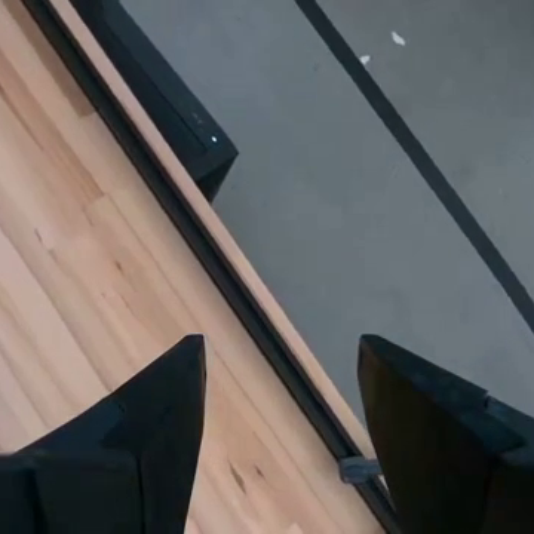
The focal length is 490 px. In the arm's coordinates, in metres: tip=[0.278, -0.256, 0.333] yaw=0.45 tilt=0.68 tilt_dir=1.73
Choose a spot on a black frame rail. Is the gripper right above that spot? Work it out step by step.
Black frame rail: at (316, 410)
Going straight down, the gripper lands at: (166, 397)
Offset right in the picture: about 0.137 m
Offset up in the picture: about -0.011 m
Picture right, in the arm's axes = (cos(yaw), sin(yaw)) = (cos(0.45), sin(0.45)) = (0.900, 0.435)
Picture up, in the arm's axes = (-sin(yaw), cos(yaw)) = (-0.435, 0.900)
Move = offset right * picture right + offset up * picture up = 0.137 * (0.900, 0.435) + (-0.011) * (-0.435, 0.900) = (0.128, 0.050) m
Target = tip + move = (0.278, -0.256) + (0.128, 0.050) = (0.406, -0.206) m
Length of the move = sqrt(0.128^2 + 0.050^2) = 0.137 m
Lined up (within 0.02 m)? 0.137 >= 0.02, so no
